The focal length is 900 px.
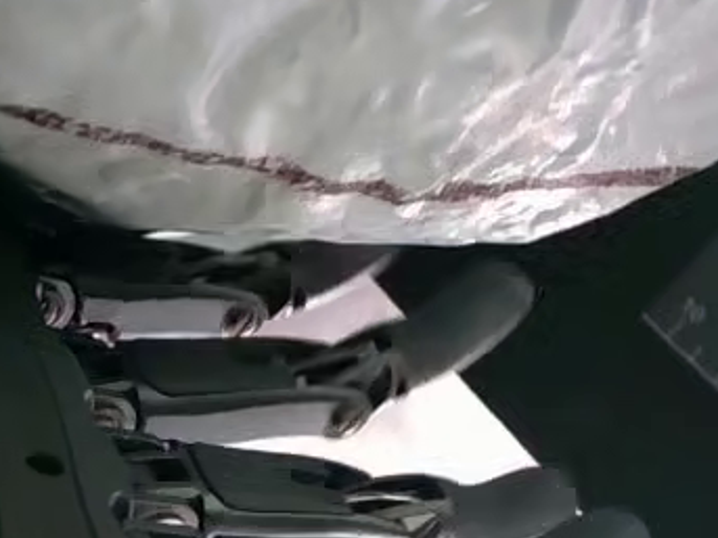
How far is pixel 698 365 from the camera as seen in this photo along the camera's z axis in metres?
0.252

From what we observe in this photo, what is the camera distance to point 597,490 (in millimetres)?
259

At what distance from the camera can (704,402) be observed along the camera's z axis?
0.816ft

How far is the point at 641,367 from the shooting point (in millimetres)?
260

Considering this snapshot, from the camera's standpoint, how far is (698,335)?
253 millimetres

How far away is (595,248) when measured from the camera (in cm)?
27.4

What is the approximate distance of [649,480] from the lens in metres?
0.252

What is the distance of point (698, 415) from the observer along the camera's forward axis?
0.249 m

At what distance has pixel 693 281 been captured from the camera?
0.844ft
